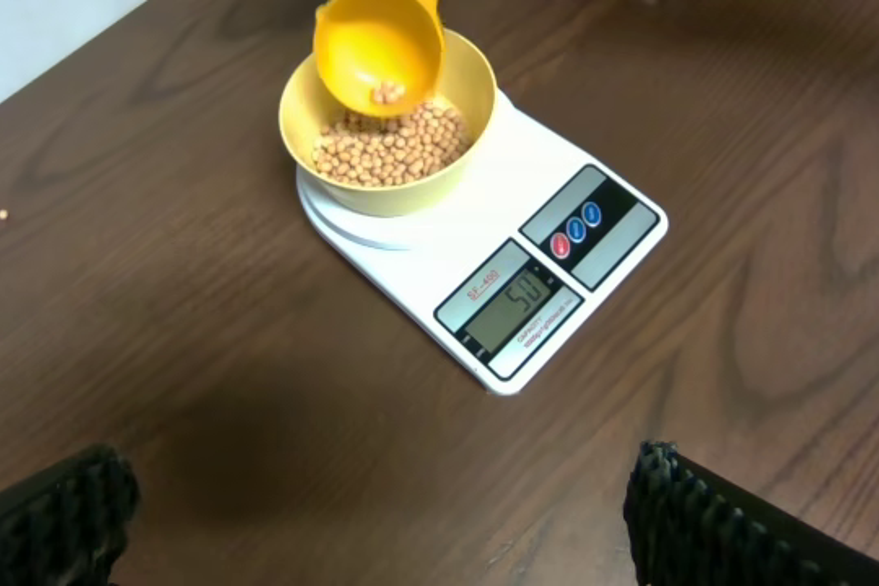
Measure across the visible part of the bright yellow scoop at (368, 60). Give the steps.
True size ≈ 6.5 cm
Edge pixels: (316, 60), (441, 60)
Size in the image = 441 − 316 = 125 px
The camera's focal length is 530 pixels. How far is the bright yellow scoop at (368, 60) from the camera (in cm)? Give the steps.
Distance = focal length × true size / size in the image = 530 × 6.5 / 125 = 27.6 cm
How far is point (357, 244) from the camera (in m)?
0.316
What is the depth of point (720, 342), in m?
0.290
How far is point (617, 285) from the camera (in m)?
0.311
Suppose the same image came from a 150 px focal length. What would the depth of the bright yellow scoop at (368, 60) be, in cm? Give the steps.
Distance = focal length × true size / size in the image = 150 × 6.5 / 125 = 7.8 cm
